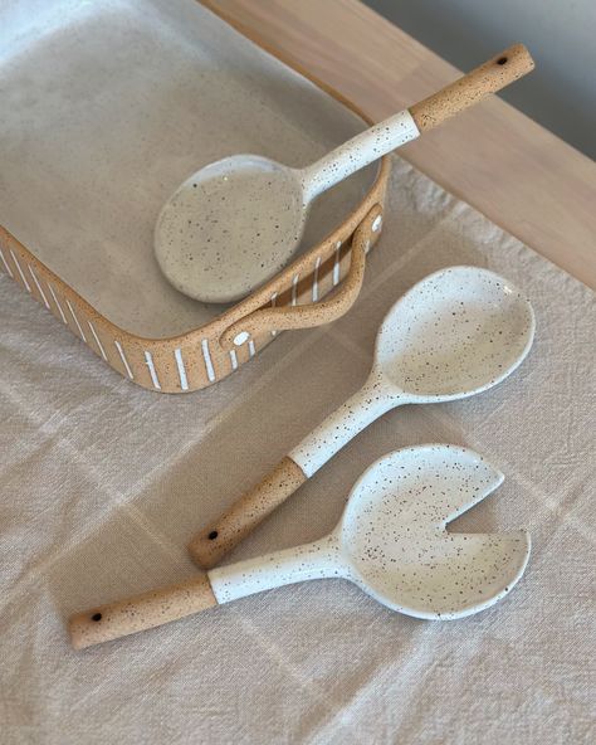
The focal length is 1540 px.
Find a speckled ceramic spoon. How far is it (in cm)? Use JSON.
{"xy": [365, 551], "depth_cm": 79.1}
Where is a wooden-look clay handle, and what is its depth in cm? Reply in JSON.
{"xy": [314, 308], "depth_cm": 81.0}
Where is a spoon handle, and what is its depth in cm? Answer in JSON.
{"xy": [208, 592], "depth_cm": 77.7}
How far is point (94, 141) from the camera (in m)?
0.956
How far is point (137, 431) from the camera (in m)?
0.850
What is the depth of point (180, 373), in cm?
83.3
